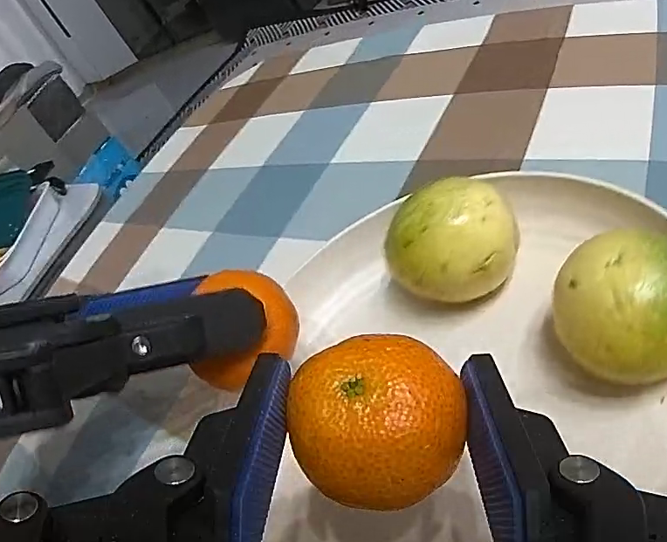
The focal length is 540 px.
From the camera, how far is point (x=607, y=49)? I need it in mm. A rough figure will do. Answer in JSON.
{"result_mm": 289}
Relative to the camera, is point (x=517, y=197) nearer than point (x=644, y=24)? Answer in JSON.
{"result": true}
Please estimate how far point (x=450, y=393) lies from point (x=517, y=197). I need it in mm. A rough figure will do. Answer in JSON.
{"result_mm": 136}
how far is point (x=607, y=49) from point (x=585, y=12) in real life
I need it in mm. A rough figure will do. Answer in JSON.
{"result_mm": 61}
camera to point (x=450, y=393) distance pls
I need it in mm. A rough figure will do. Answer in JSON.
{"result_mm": 109}
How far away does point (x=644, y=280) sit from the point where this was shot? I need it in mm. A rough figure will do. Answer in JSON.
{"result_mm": 136}
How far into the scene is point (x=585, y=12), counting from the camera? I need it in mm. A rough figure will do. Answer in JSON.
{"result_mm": 327}
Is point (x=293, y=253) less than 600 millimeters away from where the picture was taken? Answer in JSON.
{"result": true}
